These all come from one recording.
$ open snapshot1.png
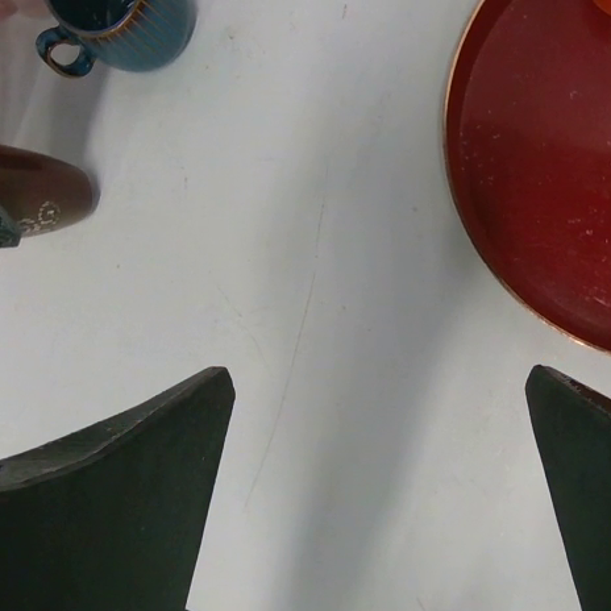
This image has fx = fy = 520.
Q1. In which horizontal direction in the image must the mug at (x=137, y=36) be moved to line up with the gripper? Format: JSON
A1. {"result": "right"}

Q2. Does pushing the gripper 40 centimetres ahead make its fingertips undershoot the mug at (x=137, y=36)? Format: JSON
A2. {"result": false}

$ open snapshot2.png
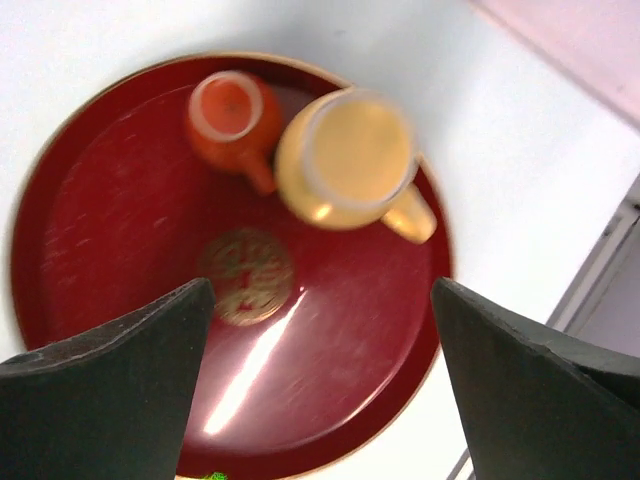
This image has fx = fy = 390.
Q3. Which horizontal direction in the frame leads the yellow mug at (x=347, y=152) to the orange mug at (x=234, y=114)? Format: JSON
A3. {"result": "left"}

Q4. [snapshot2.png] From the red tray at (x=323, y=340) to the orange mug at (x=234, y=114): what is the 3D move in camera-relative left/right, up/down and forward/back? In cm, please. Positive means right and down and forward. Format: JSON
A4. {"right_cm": -5.1, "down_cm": -14.8, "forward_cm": -7.4}

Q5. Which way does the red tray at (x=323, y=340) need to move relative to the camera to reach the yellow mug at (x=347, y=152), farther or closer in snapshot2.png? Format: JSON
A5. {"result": "closer"}

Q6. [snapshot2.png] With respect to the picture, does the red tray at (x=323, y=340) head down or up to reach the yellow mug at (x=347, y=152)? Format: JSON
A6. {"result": "up"}

